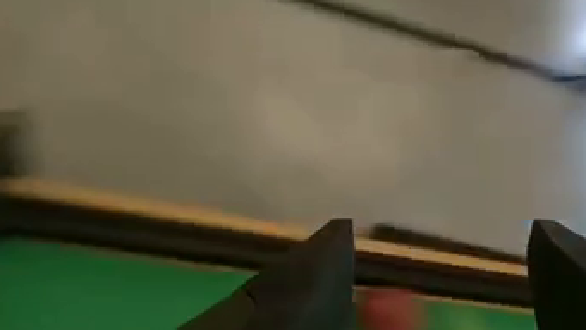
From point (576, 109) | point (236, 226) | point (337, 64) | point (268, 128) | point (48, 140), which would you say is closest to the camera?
point (236, 226)

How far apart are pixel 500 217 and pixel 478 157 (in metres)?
0.199

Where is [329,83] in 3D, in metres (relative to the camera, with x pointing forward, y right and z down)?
(1.603, 0.108, -0.235)

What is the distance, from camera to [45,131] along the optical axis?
1.275 m

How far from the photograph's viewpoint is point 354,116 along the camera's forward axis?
5.145ft

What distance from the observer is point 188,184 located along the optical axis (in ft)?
4.300

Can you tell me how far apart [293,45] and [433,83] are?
1.530ft

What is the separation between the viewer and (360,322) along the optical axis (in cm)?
36.5

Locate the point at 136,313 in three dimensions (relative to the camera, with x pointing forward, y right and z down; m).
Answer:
(0.338, -0.088, 0.085)

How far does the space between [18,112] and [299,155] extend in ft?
2.068

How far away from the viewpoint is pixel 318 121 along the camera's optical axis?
4.996 feet

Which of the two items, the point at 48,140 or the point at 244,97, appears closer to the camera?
the point at 48,140

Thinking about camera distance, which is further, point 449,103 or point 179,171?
point 449,103

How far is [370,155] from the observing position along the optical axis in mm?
1514

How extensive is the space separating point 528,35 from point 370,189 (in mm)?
1058

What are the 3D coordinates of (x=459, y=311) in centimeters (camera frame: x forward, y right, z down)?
(39.1, 12.0, 10.6)

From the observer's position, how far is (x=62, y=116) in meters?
1.305

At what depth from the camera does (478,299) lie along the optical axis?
0.401 meters

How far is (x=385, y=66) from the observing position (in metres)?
1.705

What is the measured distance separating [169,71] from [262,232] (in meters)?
1.149

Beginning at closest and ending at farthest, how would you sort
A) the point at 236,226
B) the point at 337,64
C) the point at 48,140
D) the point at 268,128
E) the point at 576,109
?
1. the point at 236,226
2. the point at 48,140
3. the point at 268,128
4. the point at 337,64
5. the point at 576,109

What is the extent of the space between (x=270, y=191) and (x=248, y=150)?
0.397ft
